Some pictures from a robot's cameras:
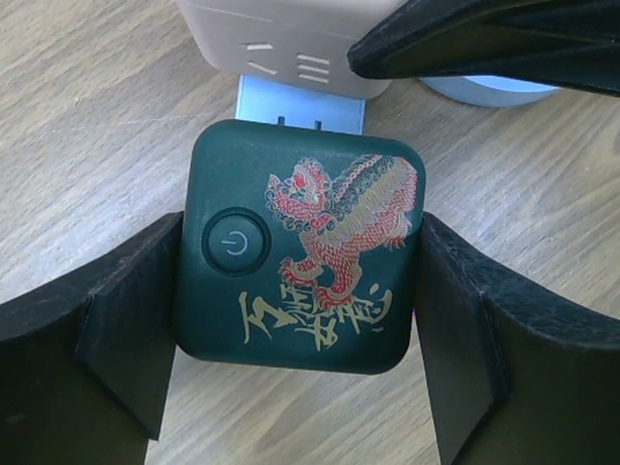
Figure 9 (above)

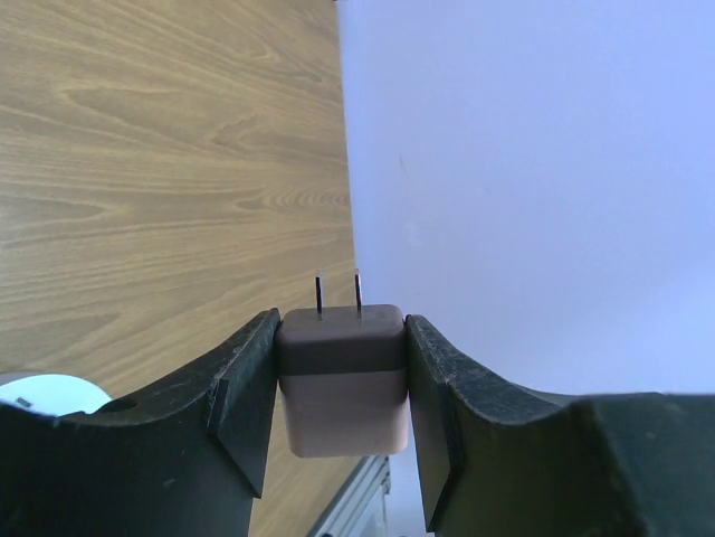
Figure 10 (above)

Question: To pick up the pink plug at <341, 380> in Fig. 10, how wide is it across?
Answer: 3.9 centimeters

